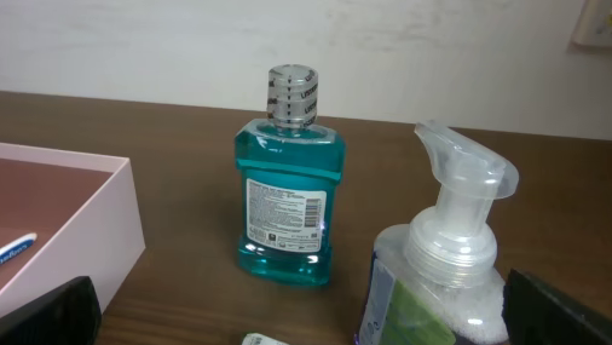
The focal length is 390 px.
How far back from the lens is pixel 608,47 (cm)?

Pixel 608,47 sits about 54.8 centimeters away.

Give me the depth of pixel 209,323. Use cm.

29.0 centimeters, roughly.

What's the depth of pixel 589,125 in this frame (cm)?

Around 61.3 centimeters.

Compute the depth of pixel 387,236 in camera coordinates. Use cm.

Pixel 387,236 sits about 23.4 centimeters away.

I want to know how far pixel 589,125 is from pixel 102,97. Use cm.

Close to 77.5 centimeters.

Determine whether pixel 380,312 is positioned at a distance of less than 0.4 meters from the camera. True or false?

True

